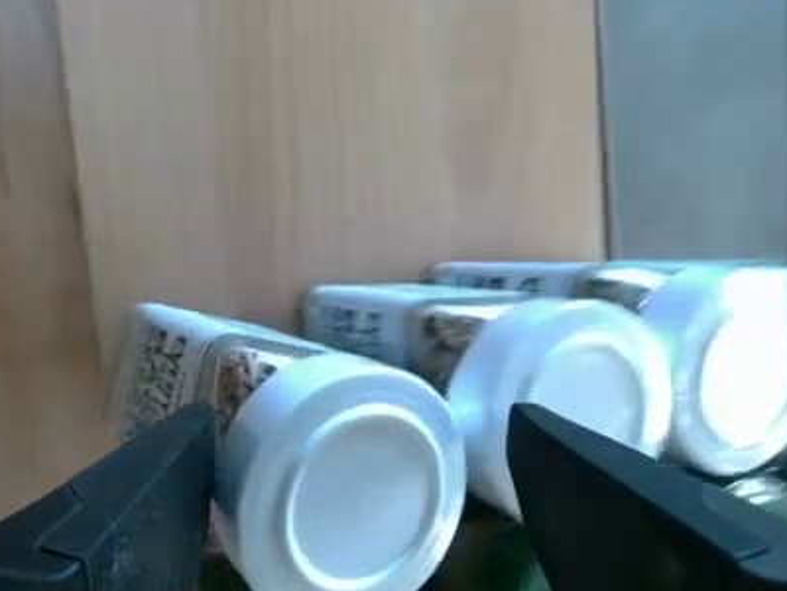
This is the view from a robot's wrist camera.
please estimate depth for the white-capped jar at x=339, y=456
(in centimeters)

9.9

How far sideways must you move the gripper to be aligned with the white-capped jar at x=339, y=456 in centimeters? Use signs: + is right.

-0.5

